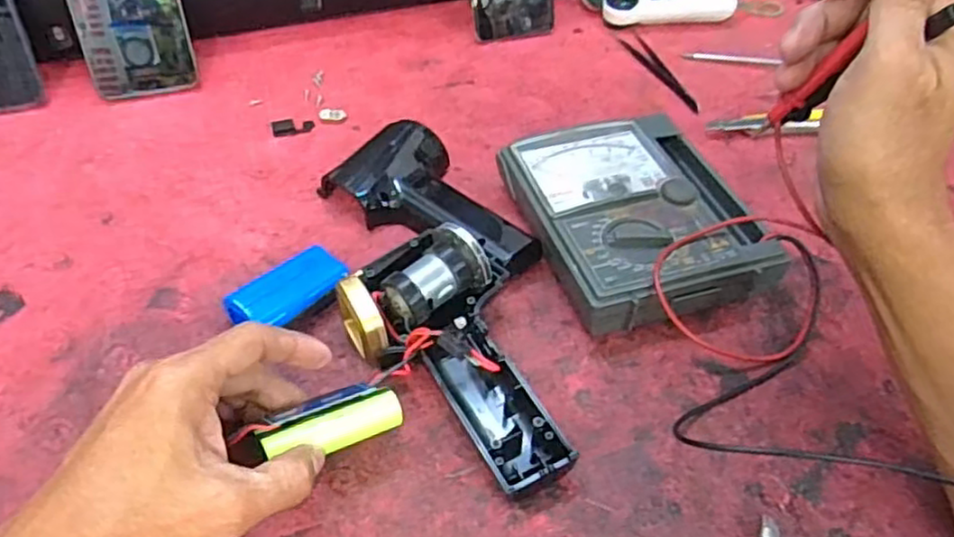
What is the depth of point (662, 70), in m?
0.58
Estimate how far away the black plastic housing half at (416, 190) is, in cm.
45.9
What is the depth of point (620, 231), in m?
0.42
